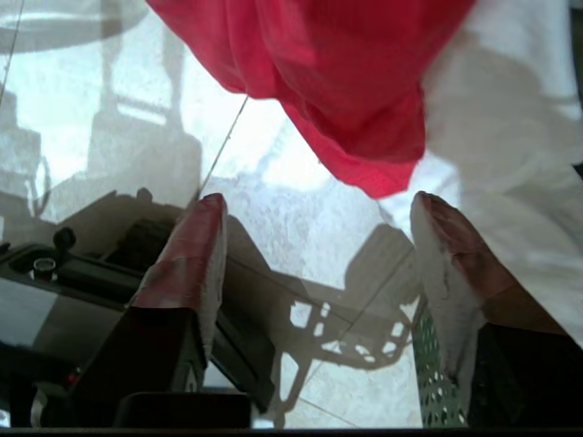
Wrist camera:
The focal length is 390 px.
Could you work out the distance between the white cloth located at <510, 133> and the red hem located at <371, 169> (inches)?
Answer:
About 3.8 inches.
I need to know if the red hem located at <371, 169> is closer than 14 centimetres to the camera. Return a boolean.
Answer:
False
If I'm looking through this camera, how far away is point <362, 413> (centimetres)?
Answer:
About 76.3 centimetres.
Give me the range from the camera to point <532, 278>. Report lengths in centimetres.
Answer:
About 30.2 centimetres.
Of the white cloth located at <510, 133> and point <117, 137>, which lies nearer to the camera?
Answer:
The white cloth located at <510, 133>.
